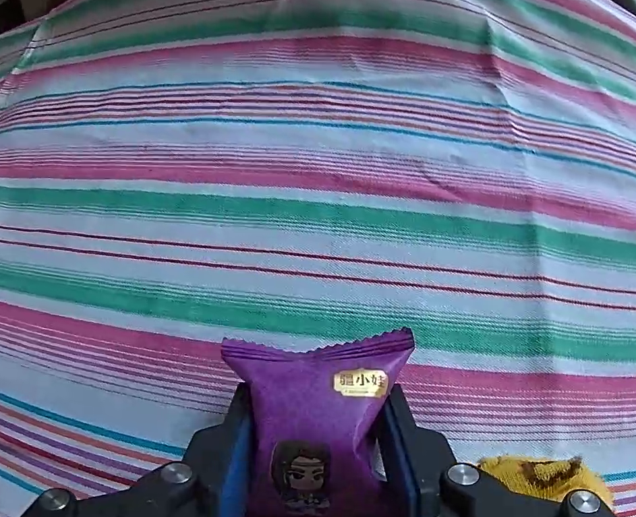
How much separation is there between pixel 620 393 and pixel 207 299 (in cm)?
16.6

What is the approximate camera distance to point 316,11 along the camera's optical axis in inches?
8.59

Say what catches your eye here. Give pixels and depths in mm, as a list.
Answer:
- striped tablecloth (388, 185): 173 mm

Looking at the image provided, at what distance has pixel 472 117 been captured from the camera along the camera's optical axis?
7.64 inches

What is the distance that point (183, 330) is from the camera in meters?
0.14

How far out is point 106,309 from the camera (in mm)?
148

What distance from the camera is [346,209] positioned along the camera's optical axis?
0.17 metres

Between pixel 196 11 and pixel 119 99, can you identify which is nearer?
pixel 119 99

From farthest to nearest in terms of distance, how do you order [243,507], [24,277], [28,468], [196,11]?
[196,11] → [24,277] → [28,468] → [243,507]

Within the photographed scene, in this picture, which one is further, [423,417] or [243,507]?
[423,417]

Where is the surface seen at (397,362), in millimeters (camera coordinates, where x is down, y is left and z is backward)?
(28, -21, -107)

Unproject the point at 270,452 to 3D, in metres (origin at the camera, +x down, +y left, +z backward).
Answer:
(0.046, 0.011, -0.091)

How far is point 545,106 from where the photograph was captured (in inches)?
7.86

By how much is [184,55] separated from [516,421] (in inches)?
10.12

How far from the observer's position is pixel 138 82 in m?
0.22

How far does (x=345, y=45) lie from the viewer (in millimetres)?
217

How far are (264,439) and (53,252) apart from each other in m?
0.14

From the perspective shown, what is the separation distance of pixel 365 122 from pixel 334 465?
15.5 centimetres
